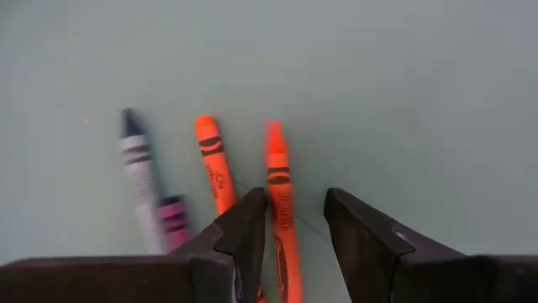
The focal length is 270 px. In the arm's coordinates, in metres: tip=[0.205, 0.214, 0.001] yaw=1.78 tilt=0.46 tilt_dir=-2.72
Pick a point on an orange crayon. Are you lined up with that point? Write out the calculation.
Orange crayon: at (282, 209)
Where the gripper would land: (296, 200)
Offset right in the image ≈ -0.006 m
Offset up in the image ≈ -0.004 m
Image right, in the arm's axes = (cos(yaw), sin(yaw)) = (cos(1.78), sin(1.78)) = (-0.208, 0.978)
Image up, in the arm's axes = (-sin(yaw), cos(yaw)) = (-0.978, -0.208)
Move = offset right * image right + offset up * image up = -0.006 * (-0.208, 0.978) + (-0.004) * (-0.978, -0.208) = (0.005, -0.005) m
New position = tip + move = (0.205, 0.214) + (0.005, -0.005) = (0.210, 0.209) m
Distance to move = sqrt(0.005^2 + (-0.005)^2) = 0.007 m
Lined up (within 0.02 m)? 0.007 < 0.02, so yes
